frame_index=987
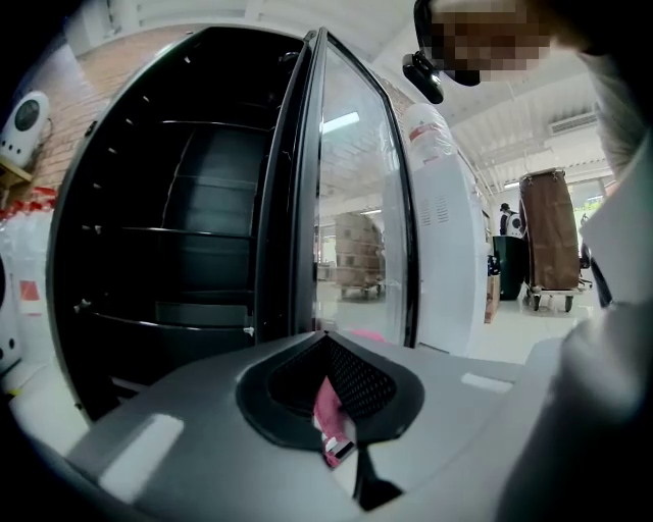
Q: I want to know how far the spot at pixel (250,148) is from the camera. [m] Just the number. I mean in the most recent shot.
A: 0.442
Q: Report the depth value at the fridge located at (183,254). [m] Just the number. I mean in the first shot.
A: 0.341
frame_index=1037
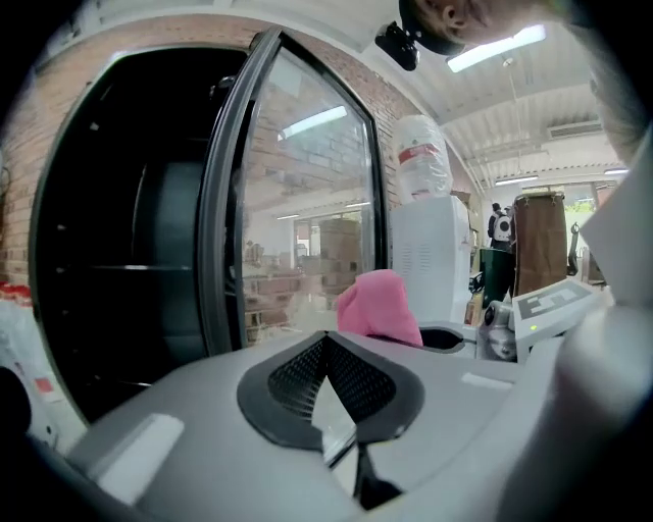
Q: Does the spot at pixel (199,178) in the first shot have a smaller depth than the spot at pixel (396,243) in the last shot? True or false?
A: True
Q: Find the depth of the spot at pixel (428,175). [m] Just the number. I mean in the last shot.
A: 0.523
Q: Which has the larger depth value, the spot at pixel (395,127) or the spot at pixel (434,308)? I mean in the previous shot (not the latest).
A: spot at pixel (434,308)
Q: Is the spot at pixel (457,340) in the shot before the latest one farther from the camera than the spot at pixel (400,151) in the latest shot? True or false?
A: False
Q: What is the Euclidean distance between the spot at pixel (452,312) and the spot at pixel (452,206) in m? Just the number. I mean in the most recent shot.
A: 0.382
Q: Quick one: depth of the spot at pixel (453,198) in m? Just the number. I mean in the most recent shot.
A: 0.443
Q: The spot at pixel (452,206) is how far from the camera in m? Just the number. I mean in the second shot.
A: 0.439
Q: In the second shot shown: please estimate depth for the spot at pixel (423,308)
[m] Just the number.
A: 0.539
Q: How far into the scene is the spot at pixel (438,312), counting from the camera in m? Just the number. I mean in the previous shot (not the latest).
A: 0.538
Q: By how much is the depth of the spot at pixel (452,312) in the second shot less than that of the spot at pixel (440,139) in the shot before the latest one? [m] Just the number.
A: 0.083
